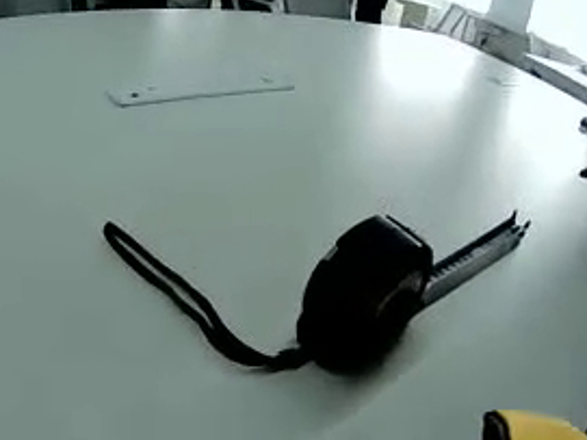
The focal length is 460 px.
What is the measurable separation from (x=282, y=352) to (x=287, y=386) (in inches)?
0.89

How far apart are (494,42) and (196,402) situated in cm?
580.8

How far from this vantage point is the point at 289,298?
321 millimetres

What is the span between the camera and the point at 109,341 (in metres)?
0.25

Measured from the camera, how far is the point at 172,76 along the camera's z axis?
2.100 feet

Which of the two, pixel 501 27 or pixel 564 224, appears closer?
pixel 564 224

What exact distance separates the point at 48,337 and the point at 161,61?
1.864 ft

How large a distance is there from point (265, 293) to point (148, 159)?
202mm

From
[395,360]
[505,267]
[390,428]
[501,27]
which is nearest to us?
[390,428]

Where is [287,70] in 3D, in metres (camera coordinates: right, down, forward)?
(-0.009, -0.270, 0.799)

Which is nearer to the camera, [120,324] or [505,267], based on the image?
[120,324]

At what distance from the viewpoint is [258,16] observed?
124.2 cm

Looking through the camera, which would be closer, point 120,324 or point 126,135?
point 120,324

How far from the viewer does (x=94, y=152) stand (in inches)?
16.53

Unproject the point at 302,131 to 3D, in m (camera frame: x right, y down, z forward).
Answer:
(0.012, -0.113, 0.578)

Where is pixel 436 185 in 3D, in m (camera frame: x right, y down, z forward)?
(0.175, -0.041, 0.537)

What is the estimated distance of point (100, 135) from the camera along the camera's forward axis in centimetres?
45.1

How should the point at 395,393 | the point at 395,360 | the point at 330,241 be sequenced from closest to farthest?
the point at 395,393
the point at 395,360
the point at 330,241

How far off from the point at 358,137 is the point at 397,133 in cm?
8.6

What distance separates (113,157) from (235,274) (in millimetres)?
194

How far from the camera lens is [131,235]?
1.093 feet

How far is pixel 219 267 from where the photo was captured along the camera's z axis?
1.081ft

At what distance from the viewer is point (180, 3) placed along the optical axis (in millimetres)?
3249
